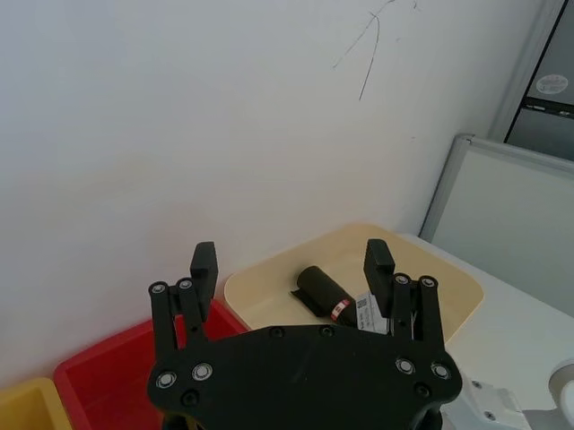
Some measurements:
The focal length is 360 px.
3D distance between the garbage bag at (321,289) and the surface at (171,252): 24.1 centimeters
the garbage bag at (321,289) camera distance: 53.7 centimeters
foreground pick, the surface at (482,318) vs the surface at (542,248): the surface at (482,318)
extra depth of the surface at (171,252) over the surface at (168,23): 10.4 centimeters
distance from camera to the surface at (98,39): 26.0 centimeters
